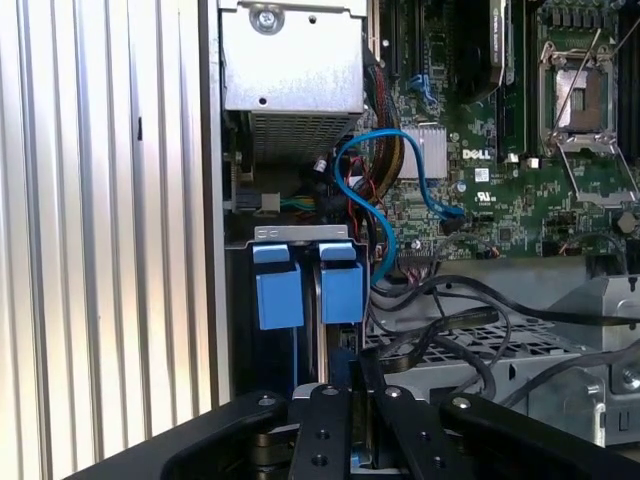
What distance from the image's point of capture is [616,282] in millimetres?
281

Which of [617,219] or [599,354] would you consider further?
[617,219]

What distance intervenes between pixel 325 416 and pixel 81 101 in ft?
1.054

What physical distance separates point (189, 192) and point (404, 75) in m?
0.203

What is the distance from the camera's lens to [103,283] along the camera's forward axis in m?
0.313

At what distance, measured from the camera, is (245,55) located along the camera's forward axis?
0.170 m

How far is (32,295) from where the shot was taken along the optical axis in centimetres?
30.3

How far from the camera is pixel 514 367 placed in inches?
10.59

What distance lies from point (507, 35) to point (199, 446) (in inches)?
12.05

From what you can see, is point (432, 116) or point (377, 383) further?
point (432, 116)

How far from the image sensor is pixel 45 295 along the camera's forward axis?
1.000ft

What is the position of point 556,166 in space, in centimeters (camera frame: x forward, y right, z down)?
(35.9, 21.7, -7.2)

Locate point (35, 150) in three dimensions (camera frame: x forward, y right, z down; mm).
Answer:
(301, -218, -73)

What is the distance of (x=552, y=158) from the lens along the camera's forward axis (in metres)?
0.357

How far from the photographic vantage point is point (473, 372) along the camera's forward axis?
265 millimetres

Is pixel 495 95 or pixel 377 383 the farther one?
pixel 495 95

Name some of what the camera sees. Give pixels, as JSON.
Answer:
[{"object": "blue wire", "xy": [390, 241]}]

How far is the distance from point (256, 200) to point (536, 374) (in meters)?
0.226
